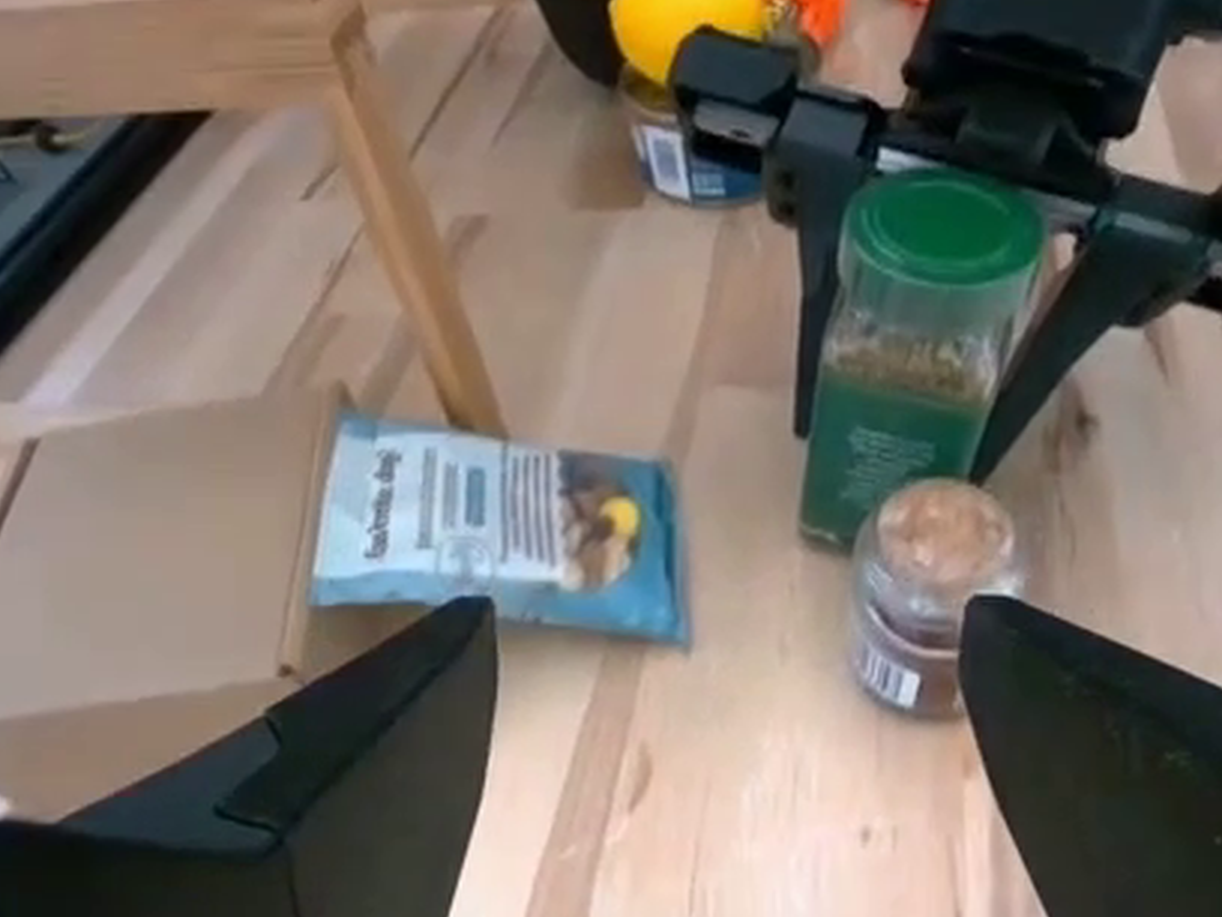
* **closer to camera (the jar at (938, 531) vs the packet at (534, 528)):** jar
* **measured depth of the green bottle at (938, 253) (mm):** 220
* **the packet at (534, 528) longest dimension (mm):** 104
